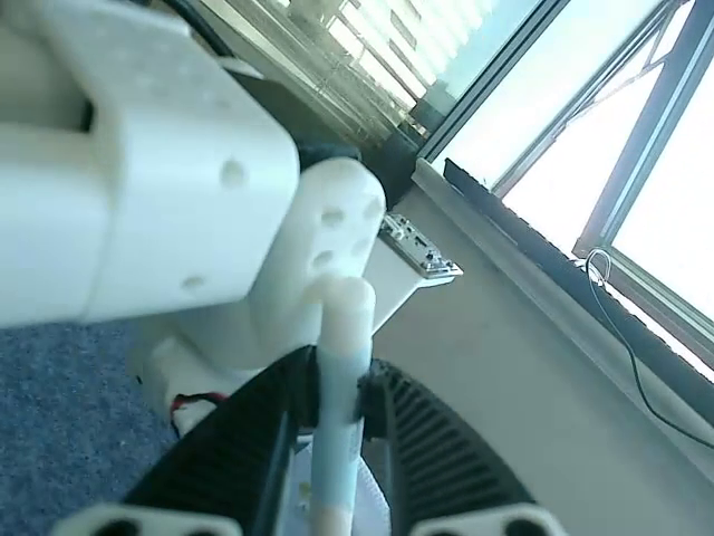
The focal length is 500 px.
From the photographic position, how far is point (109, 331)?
423 mm

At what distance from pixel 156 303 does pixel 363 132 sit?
0.654 m

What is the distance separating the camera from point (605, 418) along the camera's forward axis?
0.445m

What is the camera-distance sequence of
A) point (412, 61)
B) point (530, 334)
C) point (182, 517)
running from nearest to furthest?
point (182, 517) < point (530, 334) < point (412, 61)

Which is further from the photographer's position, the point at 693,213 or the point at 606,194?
the point at 606,194

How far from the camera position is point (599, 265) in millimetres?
920

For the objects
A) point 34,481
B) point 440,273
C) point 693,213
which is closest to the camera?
point 440,273

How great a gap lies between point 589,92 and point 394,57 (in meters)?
0.319

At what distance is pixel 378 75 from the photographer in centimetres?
66.9

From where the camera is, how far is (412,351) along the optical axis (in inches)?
24.21

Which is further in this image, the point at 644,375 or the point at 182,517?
the point at 644,375

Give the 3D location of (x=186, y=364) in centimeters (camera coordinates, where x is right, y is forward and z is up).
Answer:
(-5.1, 14.1, -2.7)

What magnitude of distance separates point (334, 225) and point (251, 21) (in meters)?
0.556

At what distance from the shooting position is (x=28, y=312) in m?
0.072

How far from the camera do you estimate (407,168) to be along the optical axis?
70.7cm

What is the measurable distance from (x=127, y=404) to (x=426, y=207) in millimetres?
436

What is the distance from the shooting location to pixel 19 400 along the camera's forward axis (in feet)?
1.061

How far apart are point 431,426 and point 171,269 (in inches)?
2.23

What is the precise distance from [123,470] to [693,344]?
790 millimetres

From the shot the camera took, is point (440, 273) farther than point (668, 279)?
No

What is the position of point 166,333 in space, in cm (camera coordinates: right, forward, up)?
(-5.9, 14.7, -1.9)

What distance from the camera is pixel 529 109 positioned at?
74.3 cm

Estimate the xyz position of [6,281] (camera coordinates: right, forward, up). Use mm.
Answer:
(-48, 67, -2)
